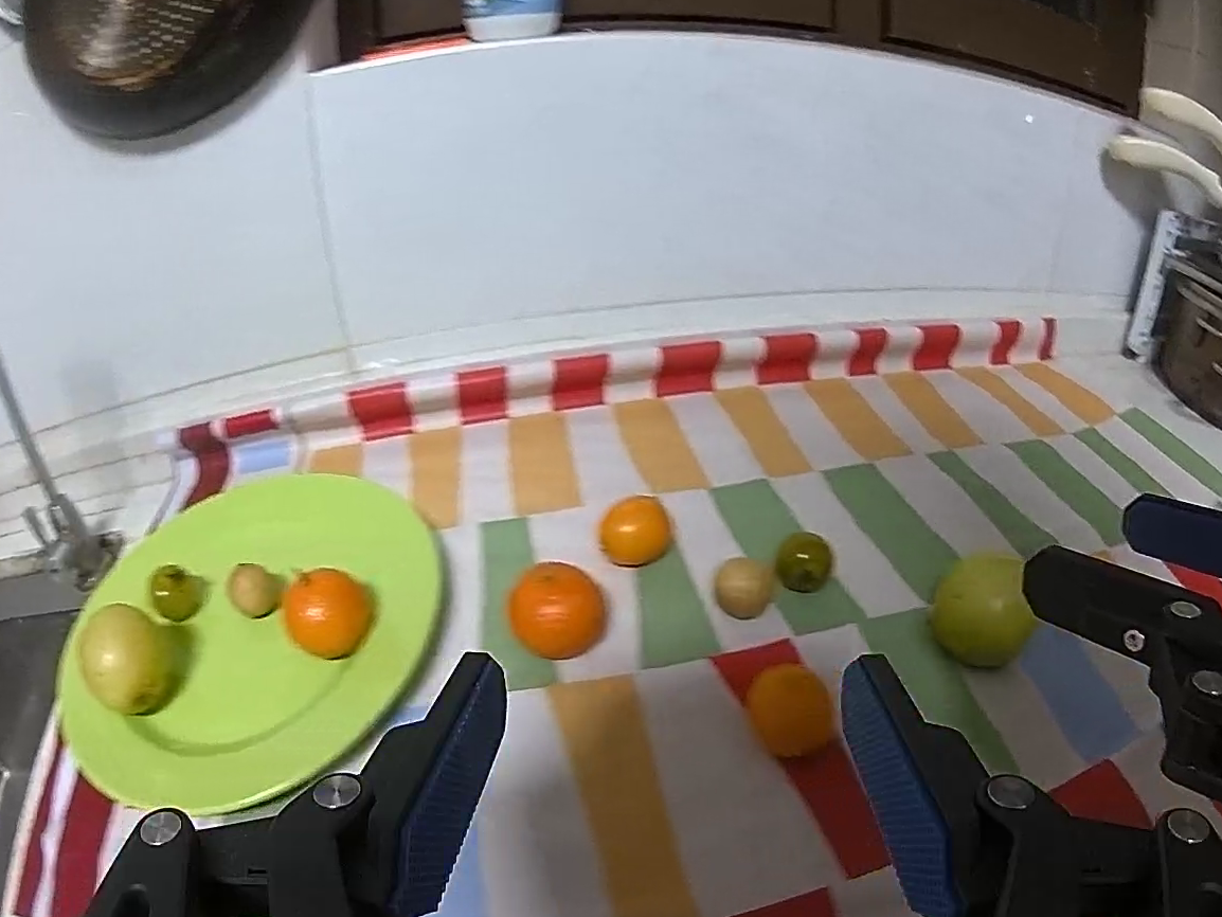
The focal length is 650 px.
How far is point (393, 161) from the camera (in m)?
0.329
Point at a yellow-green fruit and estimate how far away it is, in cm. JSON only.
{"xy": [125, 650], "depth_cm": 20.2}
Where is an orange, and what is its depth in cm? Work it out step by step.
Position in the image: (554, 608)
Edge pixels: (507, 610), (605, 610)
Size in pixels = 605 - 507 = 98 px
True size ≈ 4.0 cm
Distance = focal length * true size / size in pixels = 650 * 4.0 / 98 = 26.5 cm
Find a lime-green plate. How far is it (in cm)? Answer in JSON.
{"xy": [259, 713], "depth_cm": 22.8}
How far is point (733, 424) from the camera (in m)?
0.422
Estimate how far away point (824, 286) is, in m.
0.460
